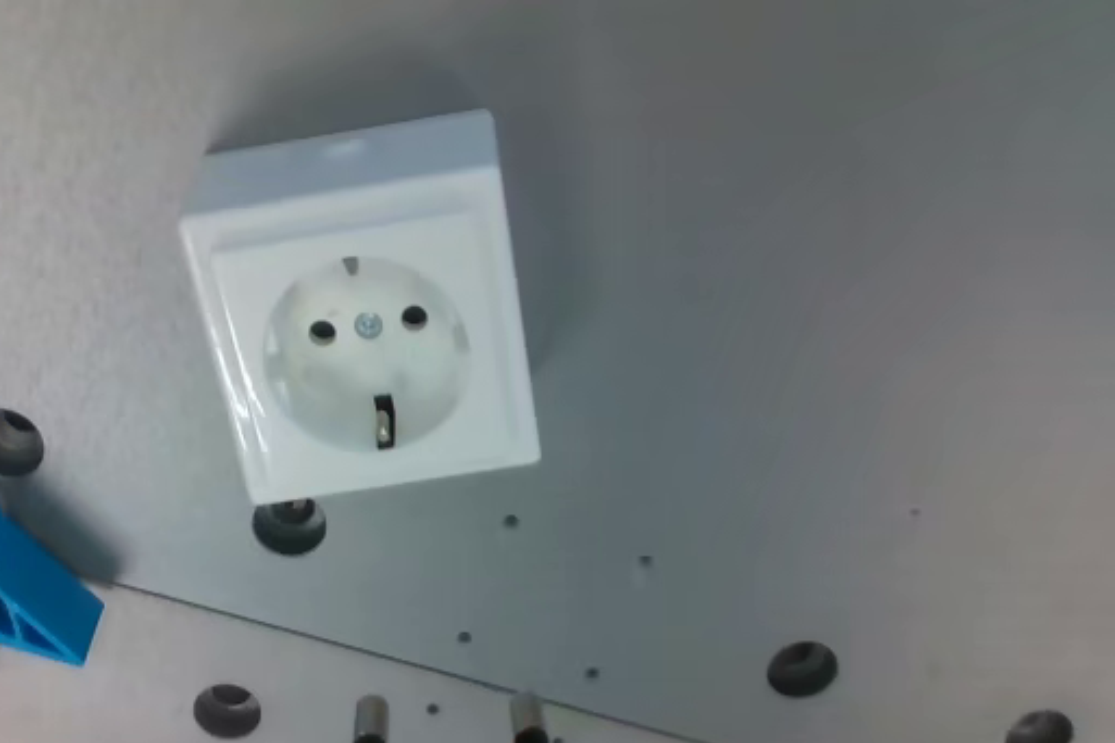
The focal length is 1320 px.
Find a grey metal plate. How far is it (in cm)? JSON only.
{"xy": [813, 229], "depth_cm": 29.1}
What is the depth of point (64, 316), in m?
0.300
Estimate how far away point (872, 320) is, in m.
0.301
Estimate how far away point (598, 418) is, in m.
0.312
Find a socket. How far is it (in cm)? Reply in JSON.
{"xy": [348, 255], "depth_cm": 24.3}
